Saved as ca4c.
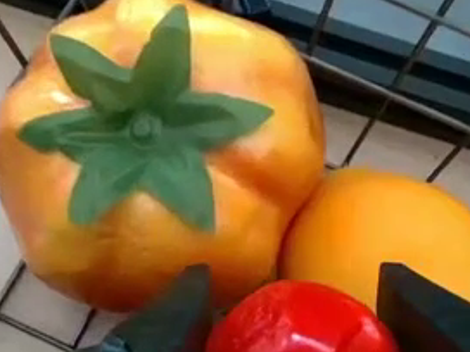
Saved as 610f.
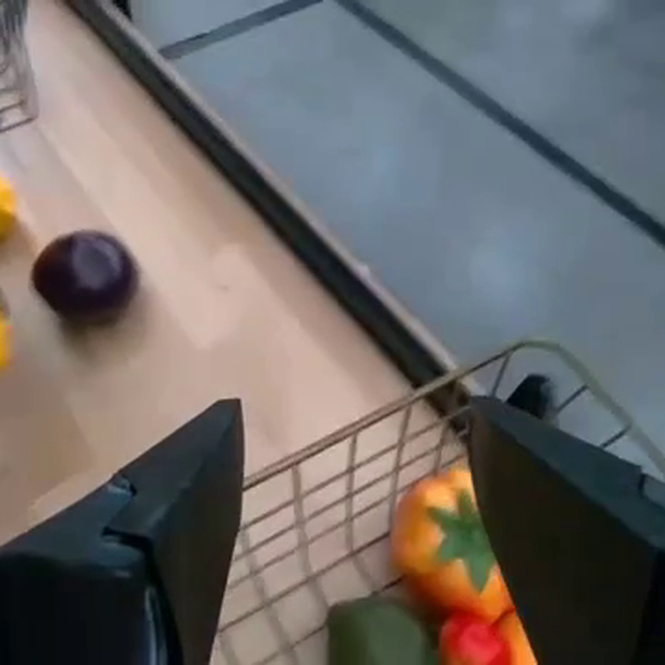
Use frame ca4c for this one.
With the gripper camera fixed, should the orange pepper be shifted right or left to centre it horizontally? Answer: right
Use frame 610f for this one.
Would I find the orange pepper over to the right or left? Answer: right
